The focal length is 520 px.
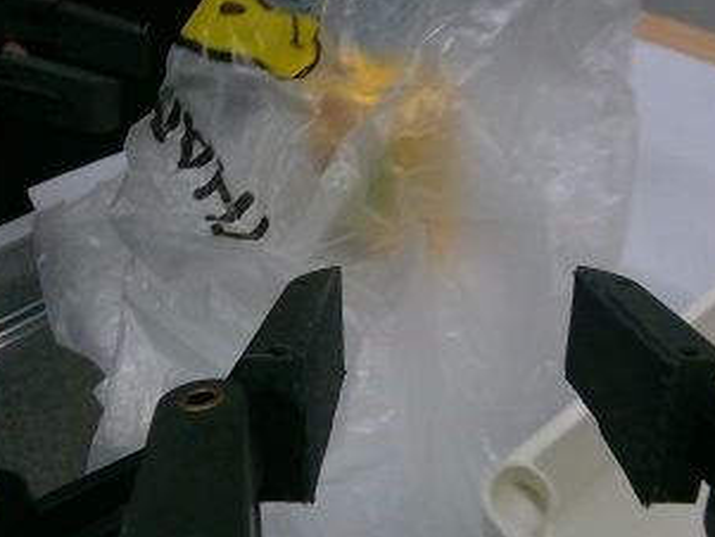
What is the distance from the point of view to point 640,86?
15.49 inches

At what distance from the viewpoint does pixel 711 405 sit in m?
0.07

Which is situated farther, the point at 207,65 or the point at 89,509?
the point at 207,65

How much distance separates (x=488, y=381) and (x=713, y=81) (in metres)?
0.34

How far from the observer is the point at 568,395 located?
0.22m

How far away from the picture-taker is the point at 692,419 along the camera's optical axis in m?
0.07

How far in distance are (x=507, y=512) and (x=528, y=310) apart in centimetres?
12.8

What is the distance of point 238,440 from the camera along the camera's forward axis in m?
0.06

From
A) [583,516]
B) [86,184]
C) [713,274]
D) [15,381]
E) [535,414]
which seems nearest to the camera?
[583,516]

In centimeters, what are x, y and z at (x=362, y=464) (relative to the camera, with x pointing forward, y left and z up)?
(21.4, -0.2, -8.1)

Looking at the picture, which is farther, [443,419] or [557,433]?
[443,419]

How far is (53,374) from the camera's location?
118.4cm

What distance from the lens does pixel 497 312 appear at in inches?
9.71

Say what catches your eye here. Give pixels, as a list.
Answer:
- bag (386,226)

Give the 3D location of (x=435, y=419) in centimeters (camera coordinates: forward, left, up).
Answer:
(22.3, -3.5, -6.6)

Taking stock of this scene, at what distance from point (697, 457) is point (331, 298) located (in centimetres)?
6.4

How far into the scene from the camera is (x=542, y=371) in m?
0.23

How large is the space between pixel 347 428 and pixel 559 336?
0.352ft
